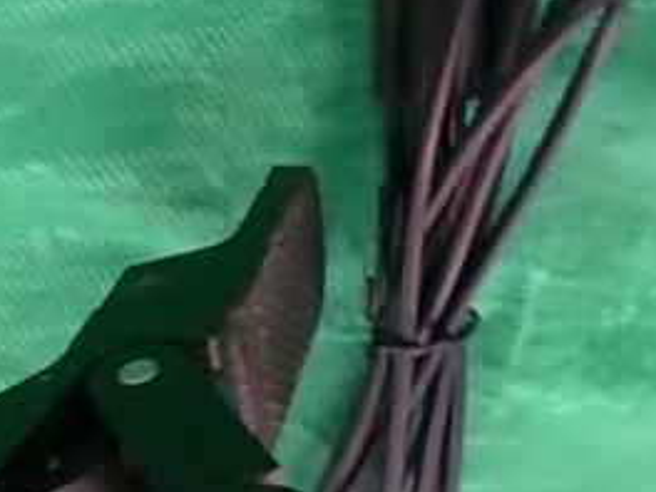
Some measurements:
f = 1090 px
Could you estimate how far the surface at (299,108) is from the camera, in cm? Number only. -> 16.2
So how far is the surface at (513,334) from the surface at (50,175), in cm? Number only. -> 7.5
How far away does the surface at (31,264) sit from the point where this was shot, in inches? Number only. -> 6.7
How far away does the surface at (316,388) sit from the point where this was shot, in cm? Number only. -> 18.2
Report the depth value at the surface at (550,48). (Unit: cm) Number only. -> 14.8
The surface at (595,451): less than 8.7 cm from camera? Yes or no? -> No.
